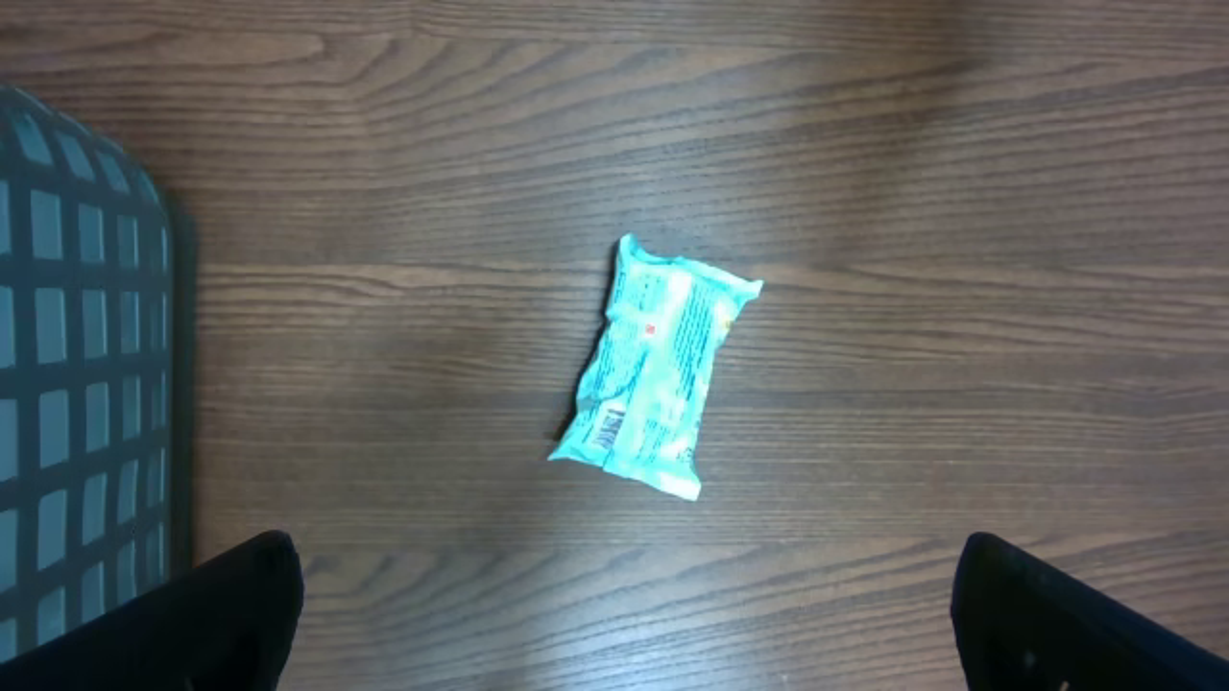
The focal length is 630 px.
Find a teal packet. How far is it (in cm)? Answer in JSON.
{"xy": [676, 304], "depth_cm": 32.6}
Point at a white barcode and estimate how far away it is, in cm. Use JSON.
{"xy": [611, 421], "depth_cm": 32.9}
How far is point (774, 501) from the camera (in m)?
0.36
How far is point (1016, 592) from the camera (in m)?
0.07
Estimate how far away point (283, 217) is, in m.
0.34
